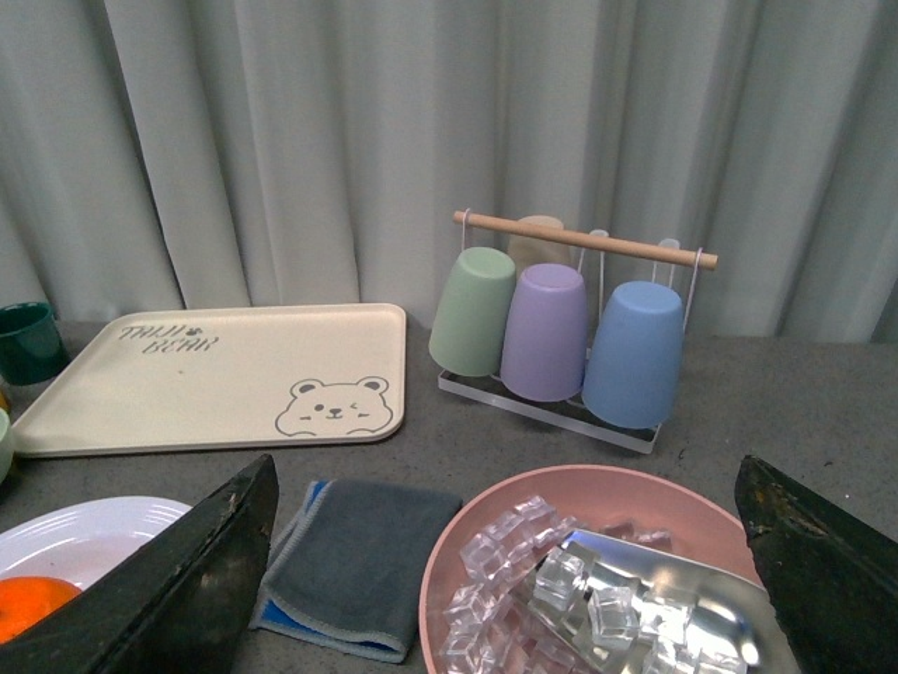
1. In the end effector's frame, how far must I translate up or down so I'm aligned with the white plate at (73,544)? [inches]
It's 10 in down.
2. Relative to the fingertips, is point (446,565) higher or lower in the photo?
Point (446,565) is lower in the photo.
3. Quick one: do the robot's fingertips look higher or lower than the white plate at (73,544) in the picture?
In the picture, the robot's fingertips appear higher than the white plate at (73,544).
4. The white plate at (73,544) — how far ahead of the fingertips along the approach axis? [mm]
Looks like 201 mm.
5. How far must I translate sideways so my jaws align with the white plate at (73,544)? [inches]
About 11 in left.
